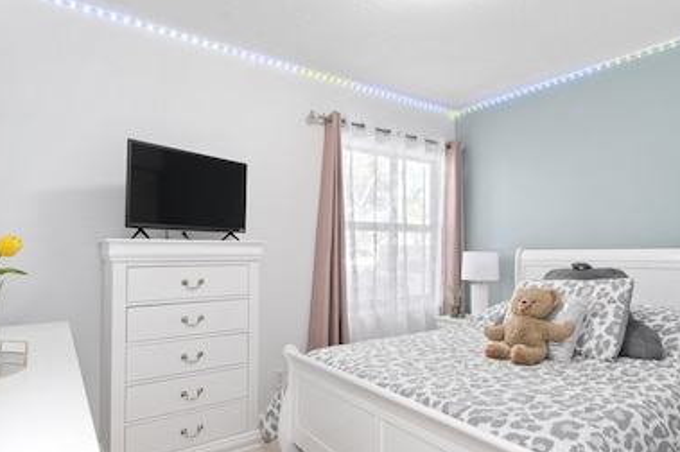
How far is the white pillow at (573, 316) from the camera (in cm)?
206.4
